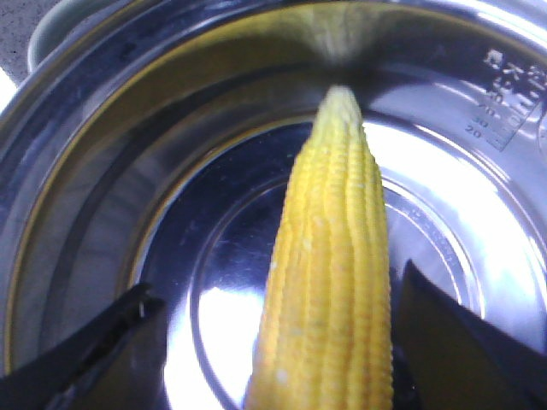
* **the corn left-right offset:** Right: 9 mm
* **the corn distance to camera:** 96 mm
